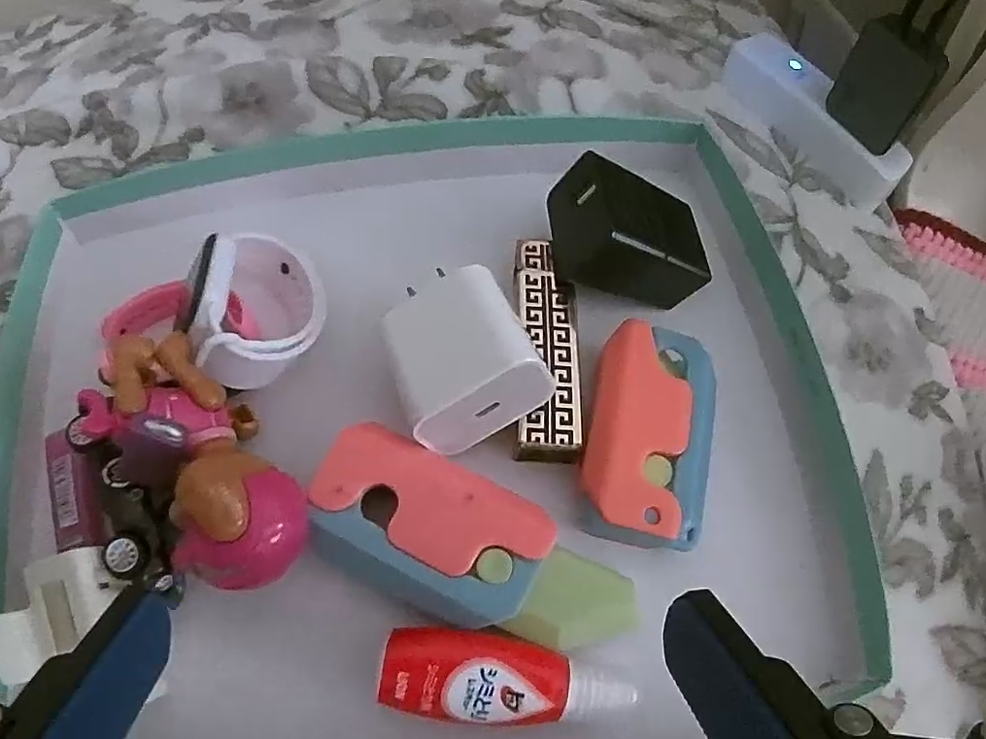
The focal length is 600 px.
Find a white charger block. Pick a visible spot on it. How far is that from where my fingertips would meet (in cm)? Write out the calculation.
Where the fingertips would meet: pixel (417, 581), depth ≈ 12.9 cm
White charger block: pixel (468, 369), depth ≈ 16.6 cm
Forward = object depth − fingertip depth = 16.6 − 12.9 = 3.7 cm
Right of the fingertips ≈ 1.5 cm
Down from the fingertips ≈ -5.0 cm
Total distance = √(forward² + right² + down²) = √(3.7² + 1.5² + (-5.0)²) = 6.4 cm
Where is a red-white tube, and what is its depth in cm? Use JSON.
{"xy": [436, 672], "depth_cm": 14.9}
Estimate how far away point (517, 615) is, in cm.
15.9
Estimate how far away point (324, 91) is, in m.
0.265
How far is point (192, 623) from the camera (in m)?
0.177
